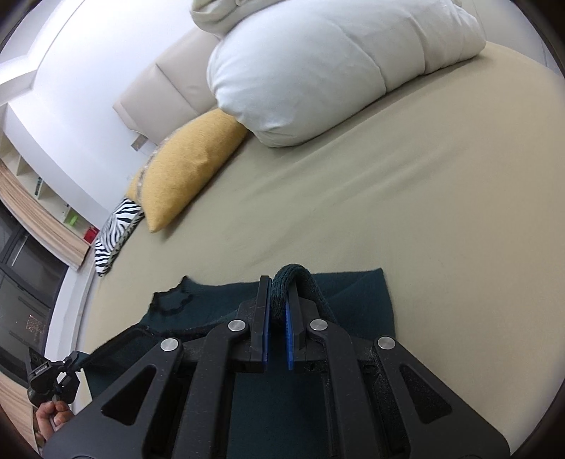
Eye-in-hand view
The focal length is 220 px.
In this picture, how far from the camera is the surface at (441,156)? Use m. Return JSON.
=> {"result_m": 0.227}
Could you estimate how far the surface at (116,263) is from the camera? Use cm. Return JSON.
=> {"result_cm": 67.7}
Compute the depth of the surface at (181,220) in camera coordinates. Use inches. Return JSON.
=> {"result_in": 20.8}
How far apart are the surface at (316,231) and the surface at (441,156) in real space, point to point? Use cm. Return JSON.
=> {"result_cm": 21.4}
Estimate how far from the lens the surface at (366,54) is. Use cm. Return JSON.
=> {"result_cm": 28.0}
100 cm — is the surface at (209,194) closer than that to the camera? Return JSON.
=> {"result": true}
